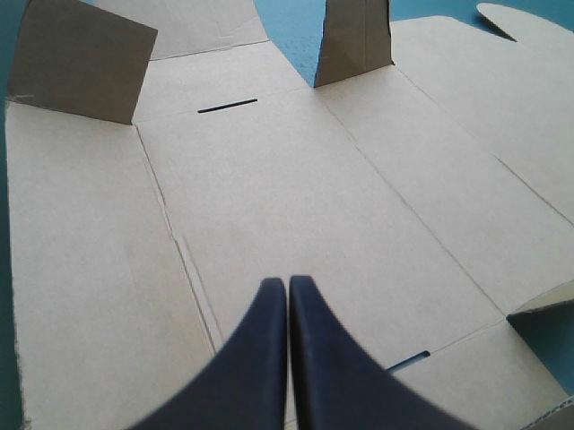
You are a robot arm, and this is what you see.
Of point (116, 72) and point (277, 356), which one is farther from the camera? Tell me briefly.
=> Of point (277, 356) and point (116, 72), the one sitting further away is point (116, 72).
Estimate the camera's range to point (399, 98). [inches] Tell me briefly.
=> In this image, the depth of point (399, 98) is roughly 18.9 inches.
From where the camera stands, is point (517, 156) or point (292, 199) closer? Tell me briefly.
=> From the camera's viewpoint, the closer of point (517, 156) and point (292, 199) is point (292, 199).
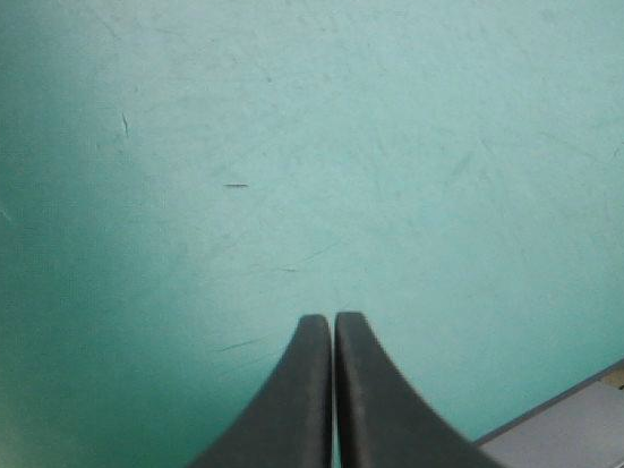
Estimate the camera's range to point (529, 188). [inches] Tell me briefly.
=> In this image, the depth of point (529, 188) is roughly 10.4 inches.
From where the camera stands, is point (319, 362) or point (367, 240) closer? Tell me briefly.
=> From the camera's viewpoint, the closer of point (319, 362) and point (367, 240) is point (319, 362).
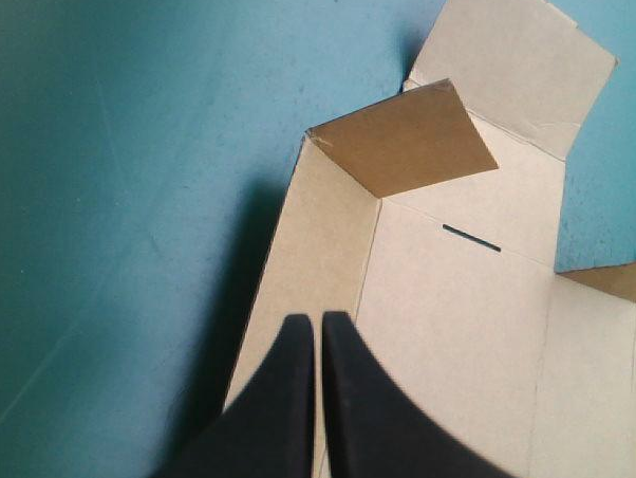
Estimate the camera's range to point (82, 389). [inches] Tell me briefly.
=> In this image, the depth of point (82, 389) is roughly 11.6 inches.
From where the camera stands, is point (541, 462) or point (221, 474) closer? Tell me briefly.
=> From the camera's viewpoint, the closer of point (541, 462) and point (221, 474) is point (221, 474).
